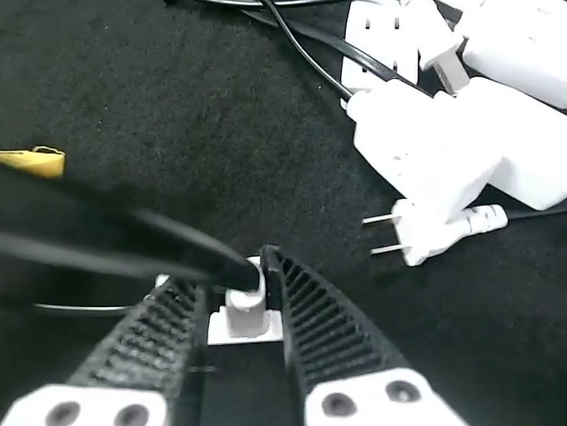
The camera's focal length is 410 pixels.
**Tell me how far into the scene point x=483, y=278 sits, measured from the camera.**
15.1 centimetres

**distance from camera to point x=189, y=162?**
18.9 centimetres

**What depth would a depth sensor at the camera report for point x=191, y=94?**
20.0 centimetres

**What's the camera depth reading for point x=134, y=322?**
9.5 centimetres

